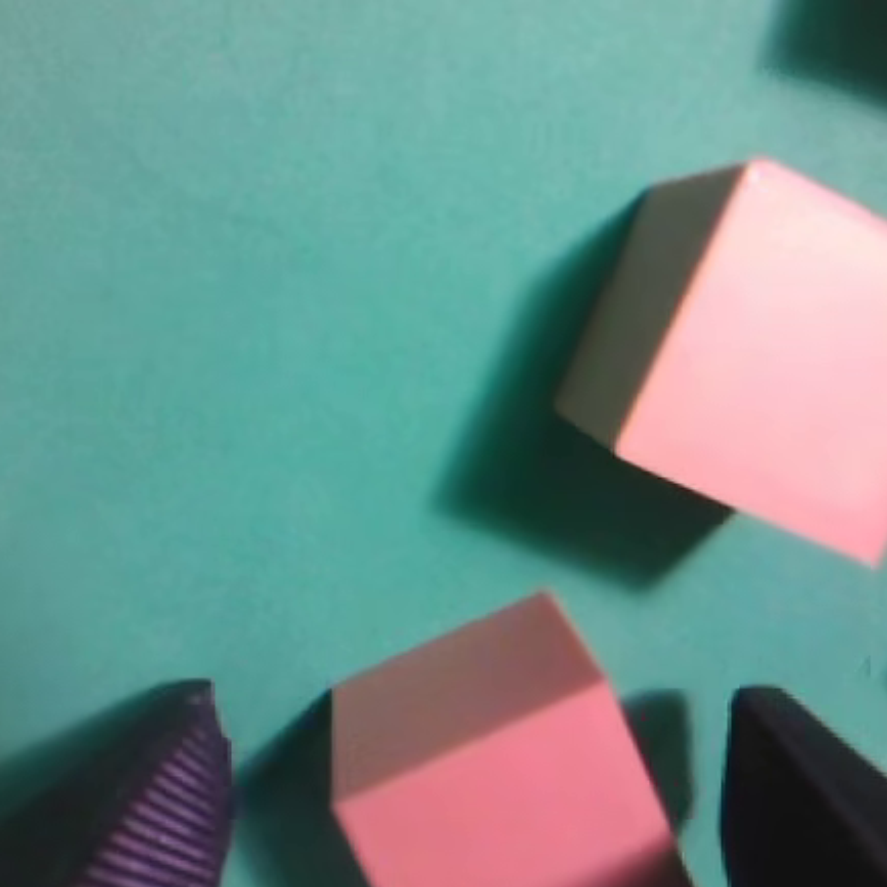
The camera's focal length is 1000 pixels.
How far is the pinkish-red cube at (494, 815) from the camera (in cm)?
9.9
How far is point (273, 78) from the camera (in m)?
0.12
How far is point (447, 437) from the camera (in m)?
0.12
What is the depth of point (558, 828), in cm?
10.3
